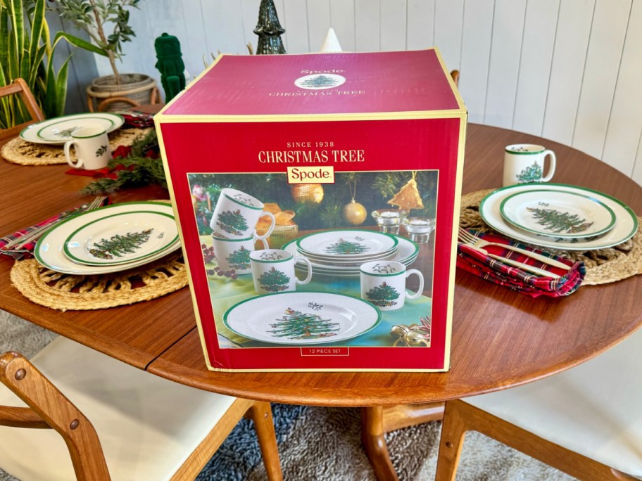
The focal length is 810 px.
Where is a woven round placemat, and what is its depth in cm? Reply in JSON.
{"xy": [98, 285], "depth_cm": 130.5}
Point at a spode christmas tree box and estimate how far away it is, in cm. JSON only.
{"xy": [319, 209], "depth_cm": 95.4}
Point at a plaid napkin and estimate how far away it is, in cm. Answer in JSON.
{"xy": [516, 273], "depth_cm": 122.9}
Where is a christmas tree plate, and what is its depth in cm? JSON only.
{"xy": [552, 242], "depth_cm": 131.8}
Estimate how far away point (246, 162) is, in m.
0.937
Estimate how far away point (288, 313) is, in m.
1.027
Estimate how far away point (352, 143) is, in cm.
91.9
